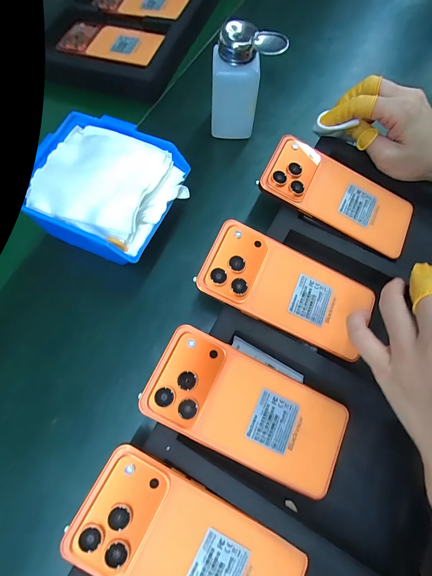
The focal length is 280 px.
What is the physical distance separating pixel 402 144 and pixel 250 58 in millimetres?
173

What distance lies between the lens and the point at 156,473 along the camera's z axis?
20.7 centimetres

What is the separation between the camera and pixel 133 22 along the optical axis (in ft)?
1.37

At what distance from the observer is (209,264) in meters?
0.25

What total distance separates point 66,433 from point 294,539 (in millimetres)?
204

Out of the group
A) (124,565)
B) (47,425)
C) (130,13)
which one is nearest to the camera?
(124,565)

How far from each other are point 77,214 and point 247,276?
0.532 ft

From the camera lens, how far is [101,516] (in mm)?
194

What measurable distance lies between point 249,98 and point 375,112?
0.13 meters

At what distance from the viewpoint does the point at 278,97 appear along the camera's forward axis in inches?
15.06

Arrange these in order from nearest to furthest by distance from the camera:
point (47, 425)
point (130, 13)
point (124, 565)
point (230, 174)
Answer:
point (124, 565) < point (47, 425) < point (230, 174) < point (130, 13)

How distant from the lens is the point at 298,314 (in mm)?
256

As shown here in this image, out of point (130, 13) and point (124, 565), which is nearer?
point (124, 565)

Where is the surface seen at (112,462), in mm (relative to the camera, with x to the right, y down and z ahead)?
(-76, 127, 205)

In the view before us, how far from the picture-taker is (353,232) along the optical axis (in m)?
0.29

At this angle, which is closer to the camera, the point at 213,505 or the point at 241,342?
the point at 213,505

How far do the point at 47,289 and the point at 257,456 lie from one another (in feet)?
0.84

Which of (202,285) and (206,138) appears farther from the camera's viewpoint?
(206,138)

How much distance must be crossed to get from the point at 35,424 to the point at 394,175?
43.3cm

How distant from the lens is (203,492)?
208 mm

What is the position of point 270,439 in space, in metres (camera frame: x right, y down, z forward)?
(0.044, 0.121, 0.225)

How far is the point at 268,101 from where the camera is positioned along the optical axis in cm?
37.4

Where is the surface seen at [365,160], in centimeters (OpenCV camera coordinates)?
(16.2, -13.8, 30.4)
